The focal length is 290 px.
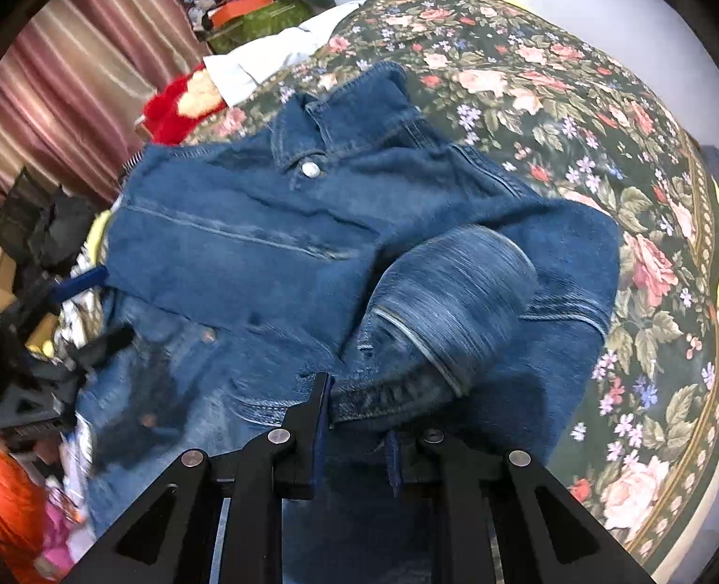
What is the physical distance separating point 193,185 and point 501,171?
0.322 meters

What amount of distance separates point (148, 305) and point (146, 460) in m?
0.192

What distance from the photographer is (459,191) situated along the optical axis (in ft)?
0.631

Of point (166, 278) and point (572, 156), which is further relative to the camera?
point (166, 278)

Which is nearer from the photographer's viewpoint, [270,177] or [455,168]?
[455,168]

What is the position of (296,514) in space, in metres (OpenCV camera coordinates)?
(-0.032, 0.113, 0.113)

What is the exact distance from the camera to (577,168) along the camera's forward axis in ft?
0.561

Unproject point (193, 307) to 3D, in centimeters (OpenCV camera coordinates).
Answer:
(-17.2, 1.4, 26.5)

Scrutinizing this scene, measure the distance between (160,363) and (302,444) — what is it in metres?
0.271

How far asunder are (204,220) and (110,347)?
0.198m

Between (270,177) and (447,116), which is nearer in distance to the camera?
(447,116)

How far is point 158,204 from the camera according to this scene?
10.90 inches

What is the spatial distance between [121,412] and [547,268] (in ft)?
1.280

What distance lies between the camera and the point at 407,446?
72 mm

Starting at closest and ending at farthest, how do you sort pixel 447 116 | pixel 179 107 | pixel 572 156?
1. pixel 572 156
2. pixel 447 116
3. pixel 179 107

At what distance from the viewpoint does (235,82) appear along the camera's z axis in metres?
0.433

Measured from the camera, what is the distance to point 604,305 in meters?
0.100

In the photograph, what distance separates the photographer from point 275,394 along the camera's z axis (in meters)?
0.171

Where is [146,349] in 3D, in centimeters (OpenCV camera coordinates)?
(-24.2, 6.3, 25.8)

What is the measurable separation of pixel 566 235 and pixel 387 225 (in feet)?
0.433

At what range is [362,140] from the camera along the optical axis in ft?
0.848

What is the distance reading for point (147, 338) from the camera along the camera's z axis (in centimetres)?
26.4

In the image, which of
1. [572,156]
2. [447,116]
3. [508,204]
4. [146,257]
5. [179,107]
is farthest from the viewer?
[179,107]
